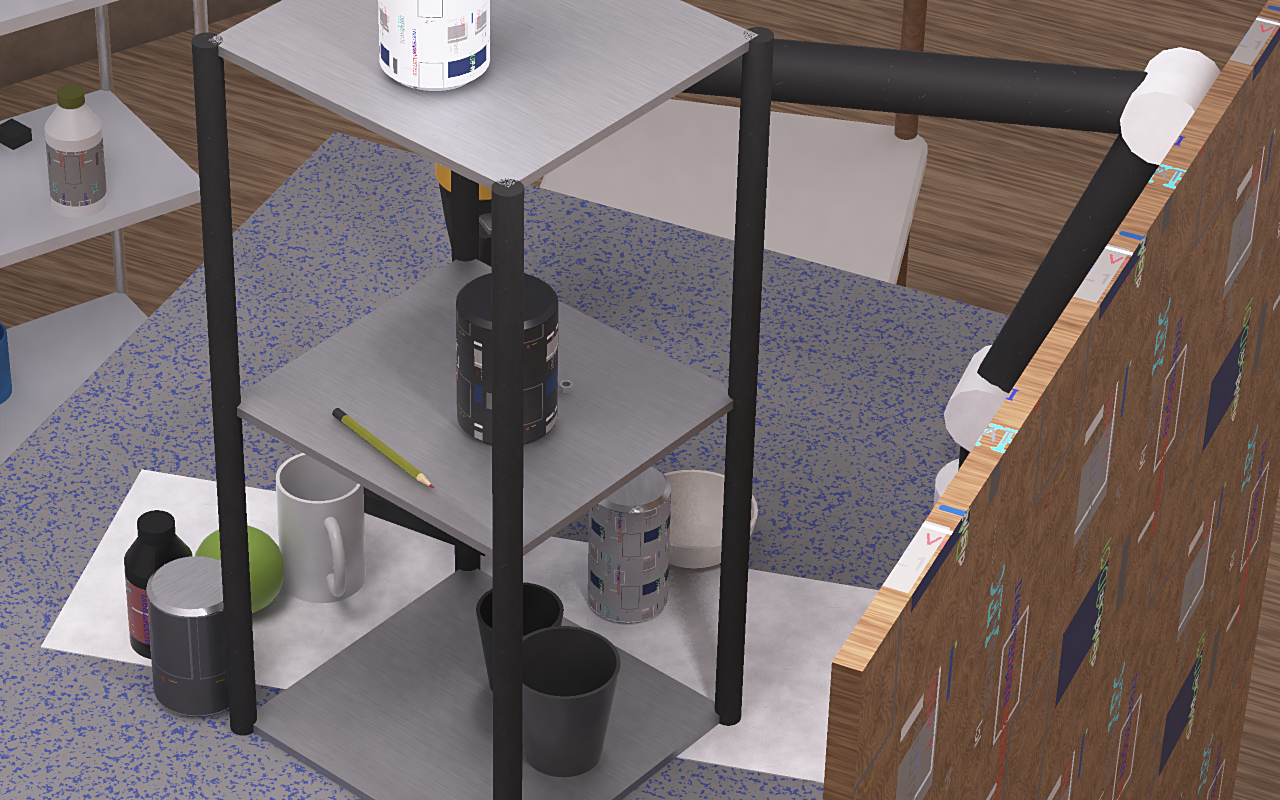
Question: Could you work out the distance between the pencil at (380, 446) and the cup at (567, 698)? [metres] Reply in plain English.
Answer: Close to 0.27 m.

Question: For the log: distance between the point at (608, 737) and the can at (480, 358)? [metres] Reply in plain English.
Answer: I'd say 0.40 m.

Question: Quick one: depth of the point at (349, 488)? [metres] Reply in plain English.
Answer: Roughly 3.14 m from the viewpoint.

